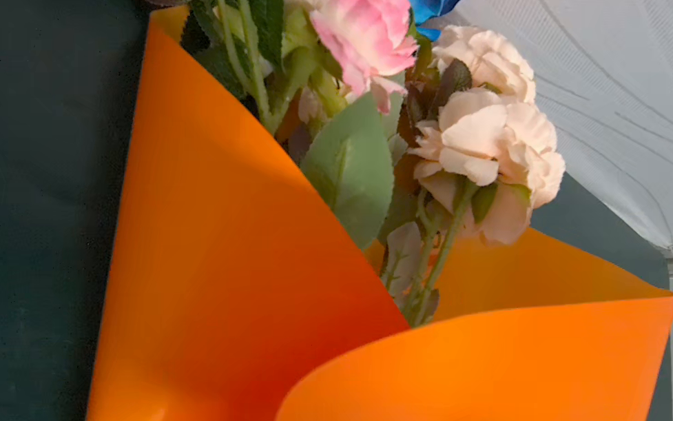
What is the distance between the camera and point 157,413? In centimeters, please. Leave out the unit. 12.8
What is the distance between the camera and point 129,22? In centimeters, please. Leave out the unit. 17.4
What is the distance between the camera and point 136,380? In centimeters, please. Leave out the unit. 12.8
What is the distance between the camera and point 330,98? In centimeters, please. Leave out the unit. 17.4
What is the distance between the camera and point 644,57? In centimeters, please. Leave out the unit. 35.1
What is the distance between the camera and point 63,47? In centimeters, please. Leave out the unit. 15.6
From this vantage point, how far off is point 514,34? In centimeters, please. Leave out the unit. 33.5
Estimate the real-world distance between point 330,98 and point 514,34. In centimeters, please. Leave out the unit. 20.8
